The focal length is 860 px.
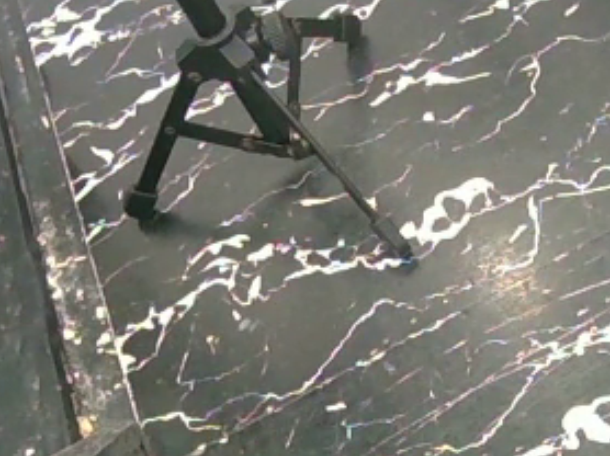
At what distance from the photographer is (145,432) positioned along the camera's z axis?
0.406 meters

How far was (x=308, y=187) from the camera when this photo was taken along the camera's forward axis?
0.455 metres

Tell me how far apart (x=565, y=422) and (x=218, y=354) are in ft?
0.554

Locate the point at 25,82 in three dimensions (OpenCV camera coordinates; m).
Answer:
(-0.185, -0.095, 0.606)

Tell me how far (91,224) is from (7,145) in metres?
0.110

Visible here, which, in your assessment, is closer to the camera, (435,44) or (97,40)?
(435,44)

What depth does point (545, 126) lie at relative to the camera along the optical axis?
16.53 inches

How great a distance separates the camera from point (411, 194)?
42.7 centimetres

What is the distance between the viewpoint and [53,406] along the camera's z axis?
0.439 meters

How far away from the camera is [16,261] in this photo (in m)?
0.510

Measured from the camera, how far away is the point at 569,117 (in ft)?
1.369

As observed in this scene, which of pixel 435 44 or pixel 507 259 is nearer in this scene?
pixel 507 259

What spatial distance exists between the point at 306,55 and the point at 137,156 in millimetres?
114

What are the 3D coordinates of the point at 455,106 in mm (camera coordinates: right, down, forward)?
(78, -62, 449)

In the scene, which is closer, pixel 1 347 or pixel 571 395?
pixel 571 395

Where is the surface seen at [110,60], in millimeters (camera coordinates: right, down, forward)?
(-124, -106, 583)

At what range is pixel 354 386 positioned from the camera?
37.8 cm

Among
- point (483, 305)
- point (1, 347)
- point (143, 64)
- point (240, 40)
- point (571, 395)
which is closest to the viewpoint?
point (571, 395)

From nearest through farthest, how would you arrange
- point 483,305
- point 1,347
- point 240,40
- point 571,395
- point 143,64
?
point 571,395
point 483,305
point 240,40
point 1,347
point 143,64

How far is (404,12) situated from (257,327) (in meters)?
0.207

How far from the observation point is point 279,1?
21.72 inches

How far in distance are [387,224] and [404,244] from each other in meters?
0.013

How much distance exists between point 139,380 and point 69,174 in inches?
6.40
